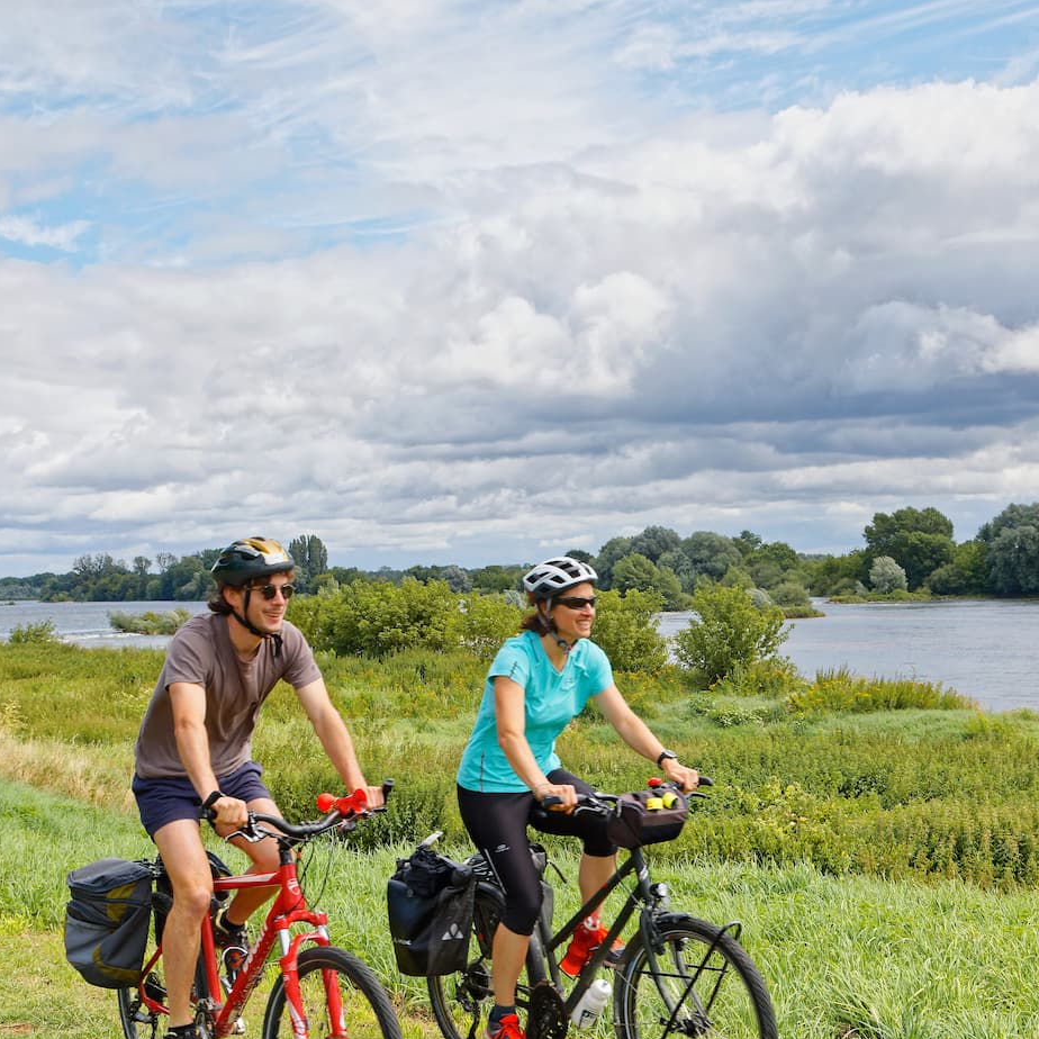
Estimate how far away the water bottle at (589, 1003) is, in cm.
472.3
